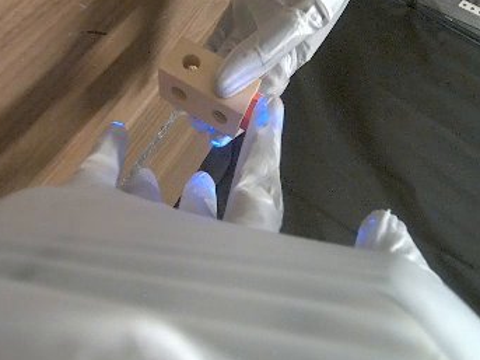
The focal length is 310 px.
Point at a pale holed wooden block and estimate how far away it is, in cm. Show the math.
Pixel: (191, 65)
Endpoints: (162, 63), (246, 108)
Size in pixels = sqrt((246 - 162)^2 + (108 - 63)^2) = 95 px
True size: about 5.5 cm
Distance = focal length * true size / size in pixels = 310 * 5.5 / 95 = 17.9 cm
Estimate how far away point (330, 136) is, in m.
0.75
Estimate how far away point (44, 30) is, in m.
0.19
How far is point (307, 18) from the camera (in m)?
0.20
